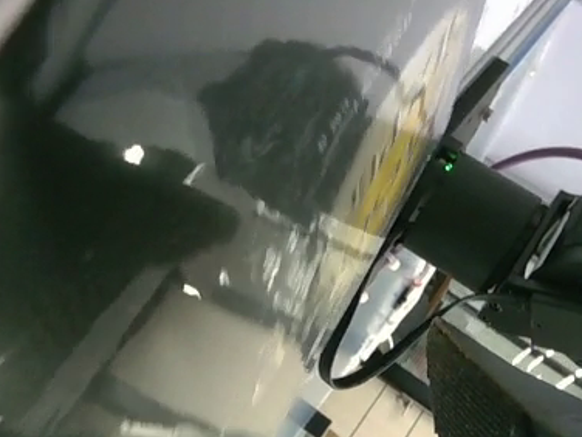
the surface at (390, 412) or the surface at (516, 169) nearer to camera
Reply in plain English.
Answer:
That would be the surface at (516, 169).
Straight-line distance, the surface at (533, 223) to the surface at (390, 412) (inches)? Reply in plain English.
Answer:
About 163.6 inches.
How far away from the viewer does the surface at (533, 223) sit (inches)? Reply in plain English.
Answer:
It's about 12.2 inches away.
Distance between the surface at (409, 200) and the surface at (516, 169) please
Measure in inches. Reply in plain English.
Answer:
My estimate is 15.1 inches.
